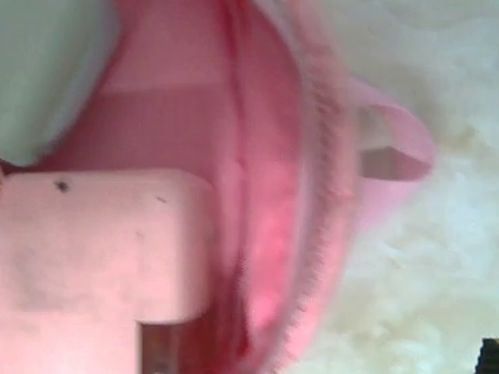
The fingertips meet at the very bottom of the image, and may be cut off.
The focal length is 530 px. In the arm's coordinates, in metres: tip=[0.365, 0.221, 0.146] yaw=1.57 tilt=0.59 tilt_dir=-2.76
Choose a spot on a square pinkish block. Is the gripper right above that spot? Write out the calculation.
Square pinkish block: at (90, 284)
Where the gripper would land: (295, 279)
Gap right in the image ≈ -0.053 m
Gap up in the image ≈ 0.006 m
Image right, in the arm's axes = (cos(yaw), sin(yaw)) = (cos(1.57), sin(1.57)) = (0.001, 1.000)
Image up, in the arm's axes = (-sin(yaw), cos(yaw)) = (-1.000, 0.001)
Move = gap right * image right + gap up * image up = -0.053 * (0.001, 1.000) + 0.006 * (-1.000, 0.001) = (-0.006, -0.053) m
New position = tip + move = (0.365, 0.221) + (-0.006, -0.053) = (0.359, 0.168) m
Distance to move = sqrt((-0.006)^2 + (-0.053)^2) = 0.053 m
Lined up (within 0.02 m)? 0.053 >= 0.02, so no
